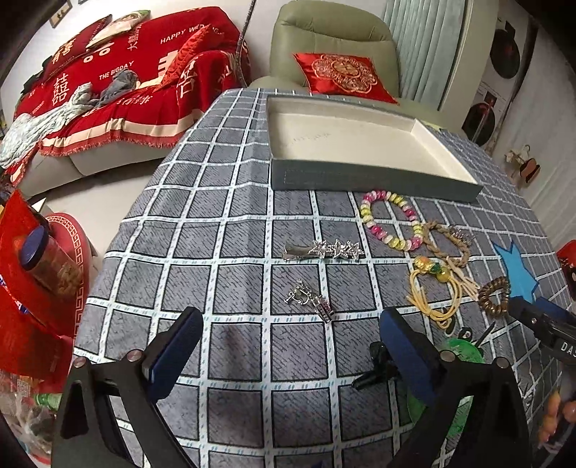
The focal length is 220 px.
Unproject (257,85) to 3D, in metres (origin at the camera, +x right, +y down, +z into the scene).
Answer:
(-0.120, -0.579, 0.641)

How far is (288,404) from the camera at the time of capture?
10.5cm

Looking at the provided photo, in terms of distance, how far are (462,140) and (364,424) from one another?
69.2 centimetres

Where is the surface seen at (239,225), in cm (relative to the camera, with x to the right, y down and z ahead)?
(-4.2, -1.7, 17.8)

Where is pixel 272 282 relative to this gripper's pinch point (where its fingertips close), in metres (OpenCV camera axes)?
(-0.012, -0.010, 0.021)

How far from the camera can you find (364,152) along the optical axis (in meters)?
0.264

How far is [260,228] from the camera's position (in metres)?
0.178

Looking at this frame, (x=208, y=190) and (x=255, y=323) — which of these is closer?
(x=255, y=323)

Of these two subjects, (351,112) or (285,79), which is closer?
(351,112)

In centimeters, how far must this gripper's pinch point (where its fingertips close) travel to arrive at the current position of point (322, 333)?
2.9

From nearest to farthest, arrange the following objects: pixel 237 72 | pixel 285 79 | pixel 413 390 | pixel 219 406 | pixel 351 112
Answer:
1. pixel 413 390
2. pixel 219 406
3. pixel 351 112
4. pixel 237 72
5. pixel 285 79

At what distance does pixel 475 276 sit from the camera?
6.58 inches

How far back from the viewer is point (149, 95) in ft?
2.263

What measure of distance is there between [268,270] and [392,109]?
90.4 cm

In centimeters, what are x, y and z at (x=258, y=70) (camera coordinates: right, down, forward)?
(-23.1, -126.9, 122.4)

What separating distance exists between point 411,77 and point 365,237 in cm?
143.7

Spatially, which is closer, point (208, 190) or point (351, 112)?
point (208, 190)

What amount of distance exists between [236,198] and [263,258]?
0.230 feet

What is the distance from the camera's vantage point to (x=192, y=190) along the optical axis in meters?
0.201

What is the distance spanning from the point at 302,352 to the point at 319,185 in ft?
0.485

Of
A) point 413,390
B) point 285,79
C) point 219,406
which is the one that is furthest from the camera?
point 285,79

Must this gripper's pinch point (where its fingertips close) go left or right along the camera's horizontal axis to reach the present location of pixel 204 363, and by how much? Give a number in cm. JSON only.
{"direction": "left", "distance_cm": 5.3}

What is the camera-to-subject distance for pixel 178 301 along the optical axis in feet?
0.448

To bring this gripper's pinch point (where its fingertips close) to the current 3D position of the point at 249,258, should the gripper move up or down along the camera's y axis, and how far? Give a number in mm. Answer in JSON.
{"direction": "up", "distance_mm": 26}

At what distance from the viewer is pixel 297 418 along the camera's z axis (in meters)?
0.100

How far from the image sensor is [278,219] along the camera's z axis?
18.5 centimetres

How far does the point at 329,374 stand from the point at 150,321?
4.81 inches
